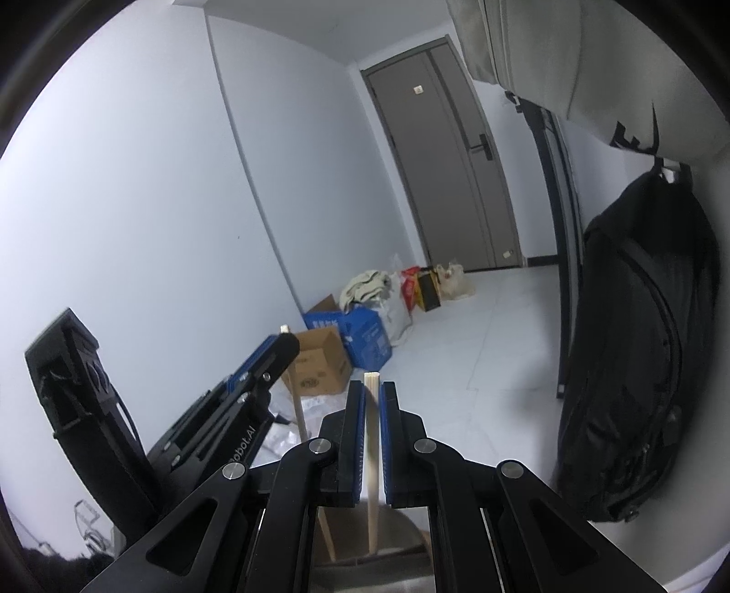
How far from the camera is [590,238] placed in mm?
265

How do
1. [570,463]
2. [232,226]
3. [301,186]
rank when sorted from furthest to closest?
[301,186] > [232,226] > [570,463]

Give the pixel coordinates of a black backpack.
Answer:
[638, 365]

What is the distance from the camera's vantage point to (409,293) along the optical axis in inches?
72.15

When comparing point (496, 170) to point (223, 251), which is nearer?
point (223, 251)

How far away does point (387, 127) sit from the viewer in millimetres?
2031

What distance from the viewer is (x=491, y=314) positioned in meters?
1.57

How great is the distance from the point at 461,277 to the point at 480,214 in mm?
639

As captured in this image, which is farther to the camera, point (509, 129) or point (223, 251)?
point (509, 129)

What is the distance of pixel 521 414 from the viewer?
0.85 meters

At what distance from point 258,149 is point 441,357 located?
1397mm

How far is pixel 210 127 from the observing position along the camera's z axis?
891 millimetres

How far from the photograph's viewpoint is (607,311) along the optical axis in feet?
0.71

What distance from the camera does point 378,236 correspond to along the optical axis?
2028mm

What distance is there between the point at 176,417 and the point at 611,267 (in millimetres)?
1193

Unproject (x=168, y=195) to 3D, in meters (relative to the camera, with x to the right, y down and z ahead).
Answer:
(-0.779, -0.463, 0.784)

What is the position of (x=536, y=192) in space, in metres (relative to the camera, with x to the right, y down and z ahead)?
(1.242, -0.943, 1.716)

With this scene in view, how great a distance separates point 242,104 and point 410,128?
1.45m
